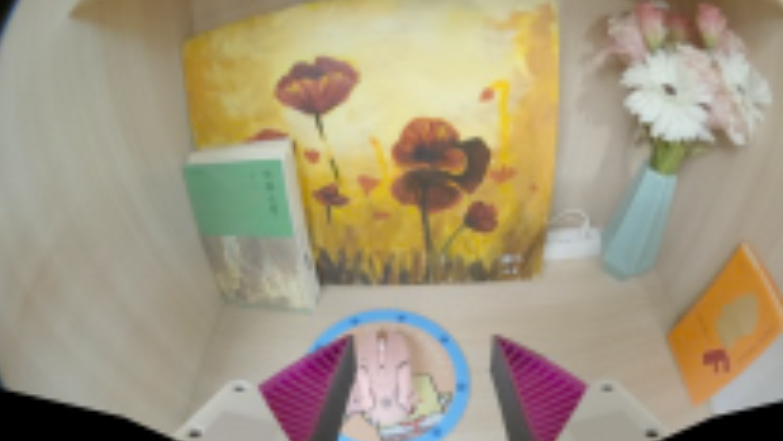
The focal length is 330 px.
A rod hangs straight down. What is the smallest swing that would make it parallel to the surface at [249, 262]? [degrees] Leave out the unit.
14
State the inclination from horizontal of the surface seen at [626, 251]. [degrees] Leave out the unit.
83
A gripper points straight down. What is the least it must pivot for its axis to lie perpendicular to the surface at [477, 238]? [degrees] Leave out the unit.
78
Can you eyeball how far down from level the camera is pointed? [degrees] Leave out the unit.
39
